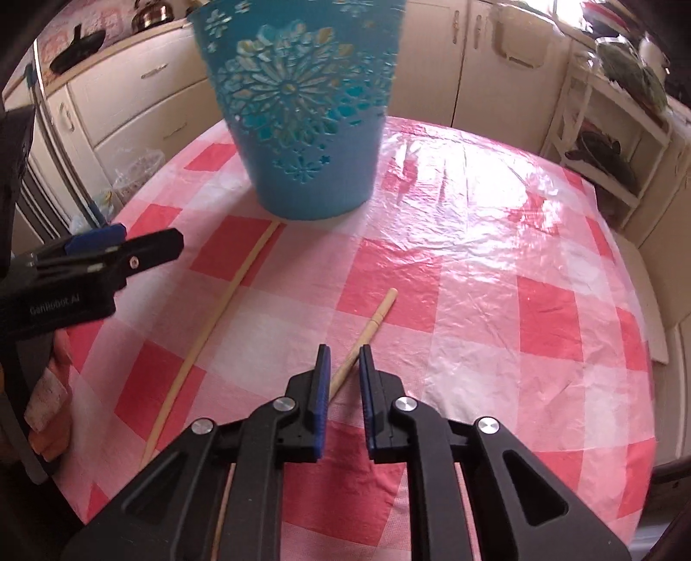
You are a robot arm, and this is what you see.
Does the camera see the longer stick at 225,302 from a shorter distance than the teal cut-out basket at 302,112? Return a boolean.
False
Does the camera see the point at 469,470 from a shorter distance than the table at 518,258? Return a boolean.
True
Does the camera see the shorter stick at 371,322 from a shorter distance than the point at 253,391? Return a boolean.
False
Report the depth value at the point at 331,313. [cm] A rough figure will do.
14 centimetres, roughly.
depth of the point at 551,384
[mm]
Estimated at 111 millimetres.
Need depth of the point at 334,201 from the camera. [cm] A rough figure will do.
About 17 centimetres from the camera.
